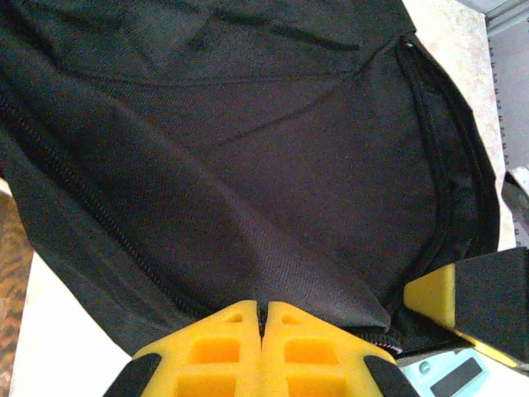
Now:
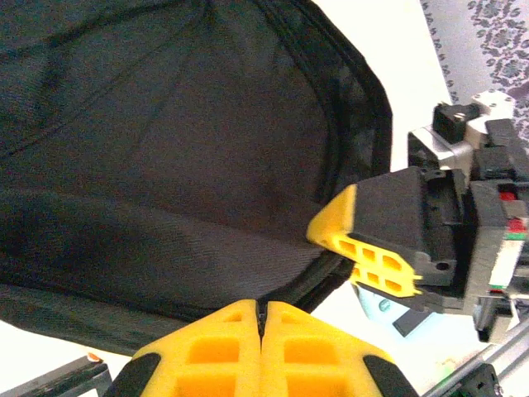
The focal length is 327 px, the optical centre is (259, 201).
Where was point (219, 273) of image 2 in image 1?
hidden
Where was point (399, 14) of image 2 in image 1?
[471, 73]
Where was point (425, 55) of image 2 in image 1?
[488, 116]
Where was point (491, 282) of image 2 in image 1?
out of view
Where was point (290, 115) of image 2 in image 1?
[380, 176]
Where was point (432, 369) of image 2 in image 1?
out of view
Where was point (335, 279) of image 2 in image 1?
moved
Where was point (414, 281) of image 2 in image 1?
out of view
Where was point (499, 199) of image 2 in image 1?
out of view
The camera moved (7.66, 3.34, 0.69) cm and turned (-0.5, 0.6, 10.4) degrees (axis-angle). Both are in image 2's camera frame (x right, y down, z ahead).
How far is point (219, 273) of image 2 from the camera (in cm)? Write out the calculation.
Match in image 1: hidden, so can't triangulate
Depth by eye ≈ 16.1 cm
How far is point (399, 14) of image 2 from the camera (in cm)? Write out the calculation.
Match in image 1: (471, 73)
Lens distortion: small
With the camera's turn undone = (471, 73) rotated by (0.5, -0.6, -10.4) degrees = (440, 35)
Parallax in x = 440 - 399 = 41 px
Pixels from centre = 440 - 259 = 181 px
Depth = (focal length * move right - pixels from centre * move ahead) / parallax = (327 * 7.66 - 181 * 0.69) / 41 = (2504.82 - 124.89) / 41 = 2379.93 / 41 = 58.0 cm
